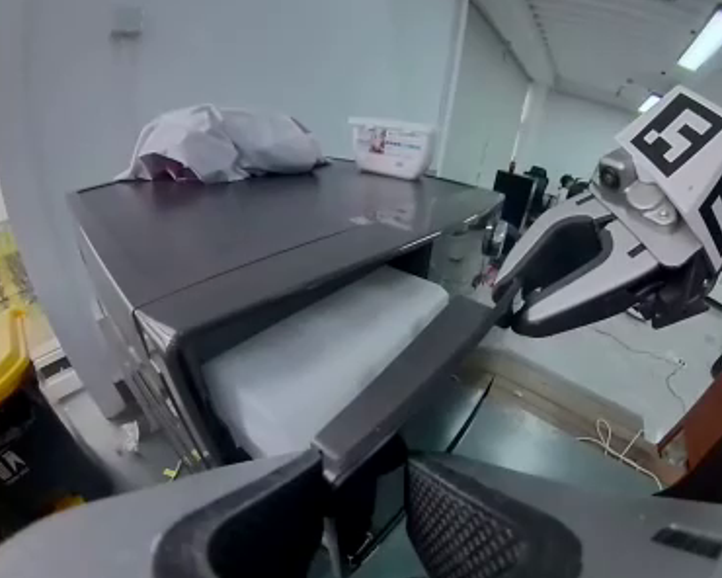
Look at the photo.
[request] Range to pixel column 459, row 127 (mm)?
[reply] 2415 millimetres.
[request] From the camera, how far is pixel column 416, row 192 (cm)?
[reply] 41.3 centimetres.
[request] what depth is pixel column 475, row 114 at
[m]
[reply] 2.623 metres.
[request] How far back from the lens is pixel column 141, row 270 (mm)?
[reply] 149 millimetres.
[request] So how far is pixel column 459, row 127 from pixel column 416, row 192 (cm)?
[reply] 252.8 centimetres.
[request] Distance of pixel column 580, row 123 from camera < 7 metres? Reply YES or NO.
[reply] YES.
